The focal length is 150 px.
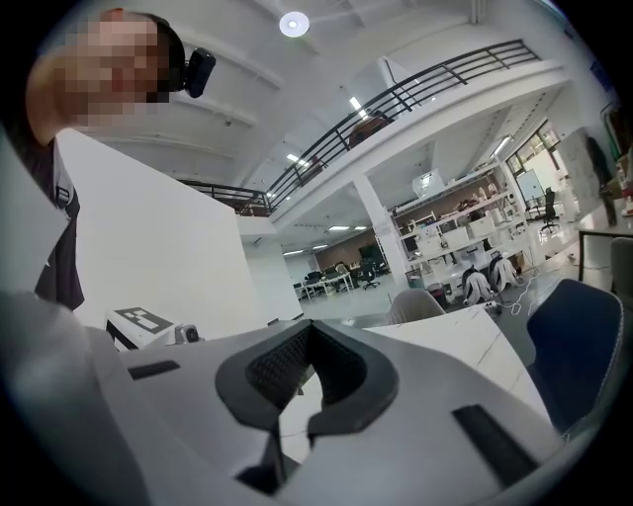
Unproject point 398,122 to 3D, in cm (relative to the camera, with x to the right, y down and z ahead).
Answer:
(123.0, -193.6, 167.4)

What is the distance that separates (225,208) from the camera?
4.497 feet

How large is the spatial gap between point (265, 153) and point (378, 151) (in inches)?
138.07

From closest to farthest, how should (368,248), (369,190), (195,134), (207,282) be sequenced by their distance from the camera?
(207,282), (369,190), (195,134), (368,248)

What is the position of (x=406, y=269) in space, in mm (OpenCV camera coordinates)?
(1349, 287, 2052)

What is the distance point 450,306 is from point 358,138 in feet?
10.79

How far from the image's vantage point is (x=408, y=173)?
3.09m

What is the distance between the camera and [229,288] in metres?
1.11

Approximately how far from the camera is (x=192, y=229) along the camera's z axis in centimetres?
102.4

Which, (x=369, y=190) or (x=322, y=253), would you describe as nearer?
(x=369, y=190)

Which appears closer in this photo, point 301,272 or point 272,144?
point 272,144

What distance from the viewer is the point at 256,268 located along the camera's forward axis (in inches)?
171.10

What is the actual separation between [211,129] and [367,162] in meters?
4.76

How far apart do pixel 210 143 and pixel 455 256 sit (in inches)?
279.90

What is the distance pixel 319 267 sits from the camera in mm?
6611

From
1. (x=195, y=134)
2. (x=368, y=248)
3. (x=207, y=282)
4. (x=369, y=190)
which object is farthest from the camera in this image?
(x=368, y=248)

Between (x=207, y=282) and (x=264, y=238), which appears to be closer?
(x=207, y=282)

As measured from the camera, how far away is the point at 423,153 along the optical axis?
238.0 cm

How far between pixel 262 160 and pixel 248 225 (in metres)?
2.42

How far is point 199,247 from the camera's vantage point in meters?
1.03

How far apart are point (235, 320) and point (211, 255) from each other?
56.4cm

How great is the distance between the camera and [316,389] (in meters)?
0.52

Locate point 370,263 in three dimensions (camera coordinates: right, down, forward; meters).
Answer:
(1.966, 0.478, 5.263)
